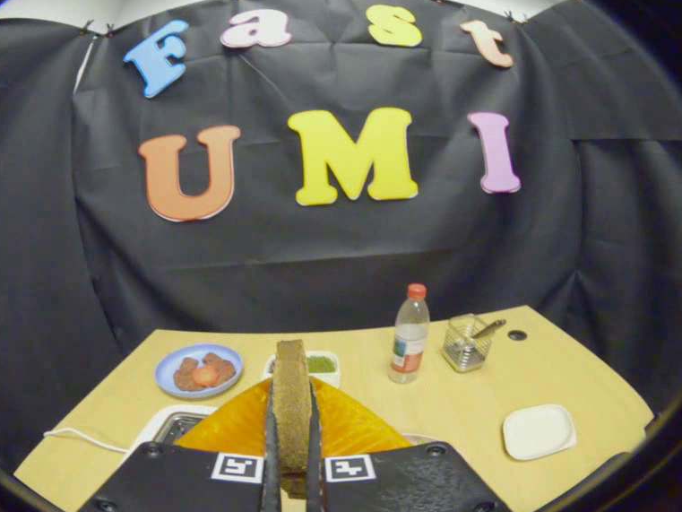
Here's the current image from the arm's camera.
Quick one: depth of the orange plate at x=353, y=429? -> 9 cm
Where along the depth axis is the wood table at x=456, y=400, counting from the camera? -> 45 cm
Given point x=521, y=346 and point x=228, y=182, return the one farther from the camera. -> Point x=228, y=182
